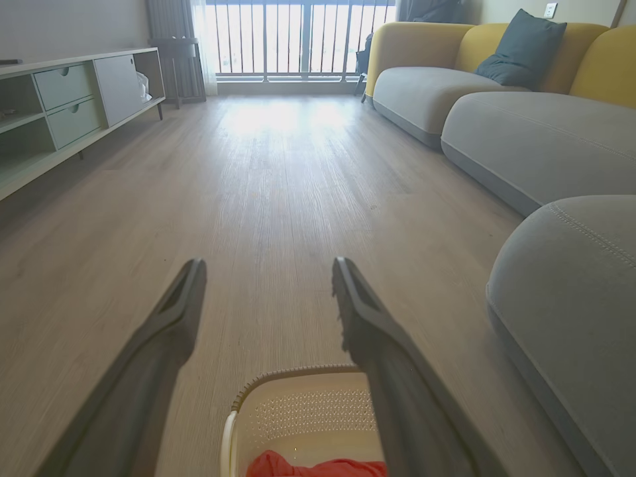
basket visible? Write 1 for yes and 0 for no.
1
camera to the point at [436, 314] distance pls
Its depth is about 82.3 centimetres.
